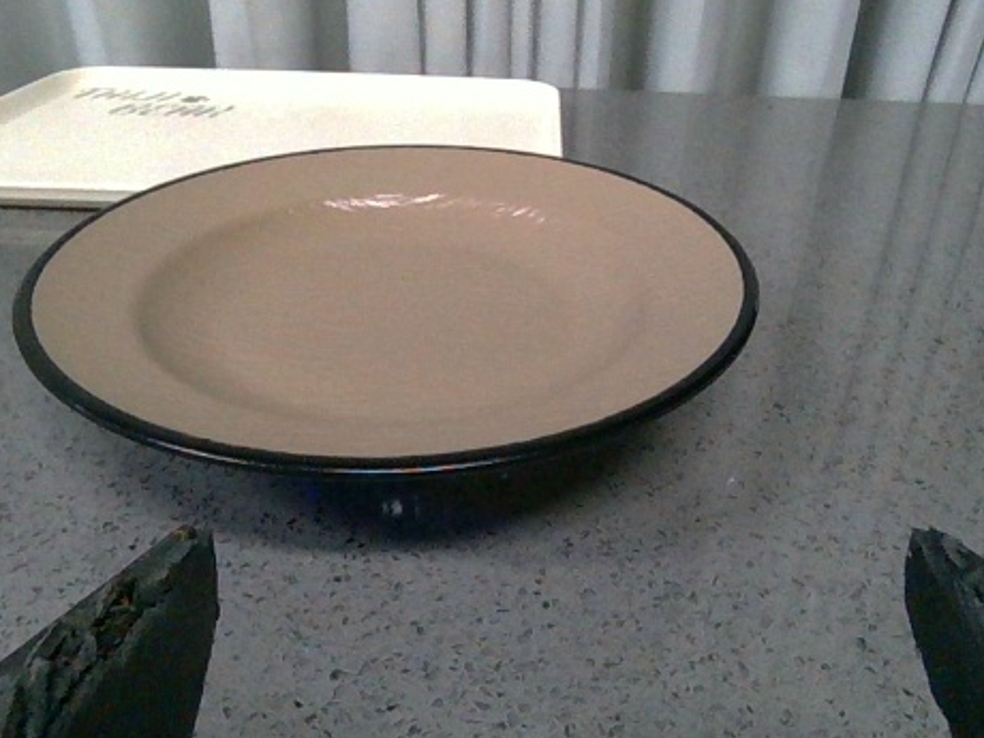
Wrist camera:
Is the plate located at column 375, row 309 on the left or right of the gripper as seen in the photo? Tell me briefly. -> Pretty sure it's left.
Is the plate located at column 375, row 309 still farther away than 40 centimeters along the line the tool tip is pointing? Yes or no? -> No
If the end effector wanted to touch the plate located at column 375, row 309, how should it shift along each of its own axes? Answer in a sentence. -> You'd move 4.4 centimeters to the left, 6.7 centimeters down and 20.0 centimeters forward.
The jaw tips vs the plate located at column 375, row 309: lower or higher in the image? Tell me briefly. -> In the image, the jaw tips appear lower than the plate located at column 375, row 309.
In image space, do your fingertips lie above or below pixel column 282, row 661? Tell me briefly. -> The fingertips appear above pixel column 282, row 661 in the photo.
